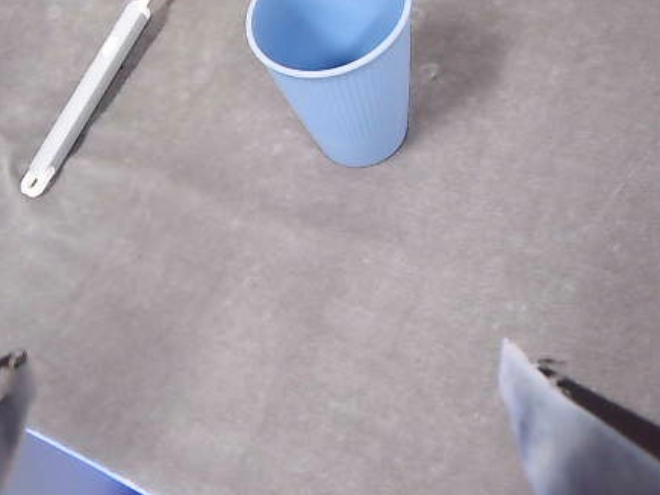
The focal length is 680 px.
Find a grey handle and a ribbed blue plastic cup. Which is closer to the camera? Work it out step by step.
Grey handle: at (135, 14), depth ≈ 50.8 cm
Ribbed blue plastic cup: at (327, 21), depth ≈ 38.9 cm
Depths: 38.9 < 50.8
Closer to the camera: ribbed blue plastic cup
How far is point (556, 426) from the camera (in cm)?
10.0
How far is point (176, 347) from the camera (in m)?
0.400
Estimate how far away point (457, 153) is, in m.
0.402
